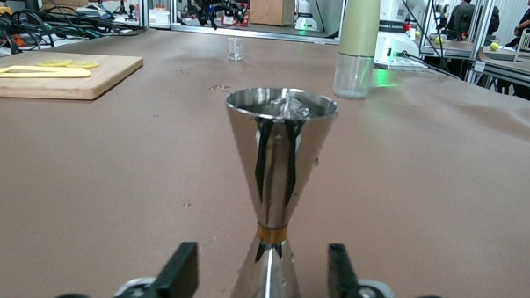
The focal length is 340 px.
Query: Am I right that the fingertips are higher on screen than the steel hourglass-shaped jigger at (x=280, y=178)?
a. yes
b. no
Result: b. no
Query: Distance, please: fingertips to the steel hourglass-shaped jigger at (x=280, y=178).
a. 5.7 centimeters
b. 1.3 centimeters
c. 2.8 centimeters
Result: a. 5.7 centimeters
